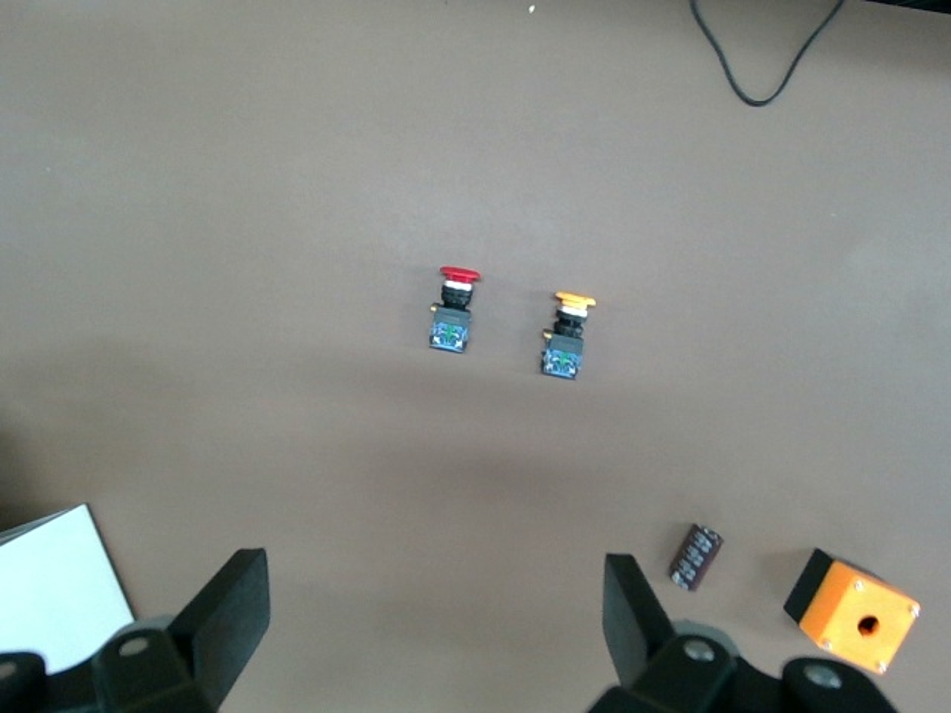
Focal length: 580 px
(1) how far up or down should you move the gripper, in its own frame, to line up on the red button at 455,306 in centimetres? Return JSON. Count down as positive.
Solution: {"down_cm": -6.4}
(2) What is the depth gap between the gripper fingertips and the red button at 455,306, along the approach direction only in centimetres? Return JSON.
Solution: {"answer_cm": 39.8}
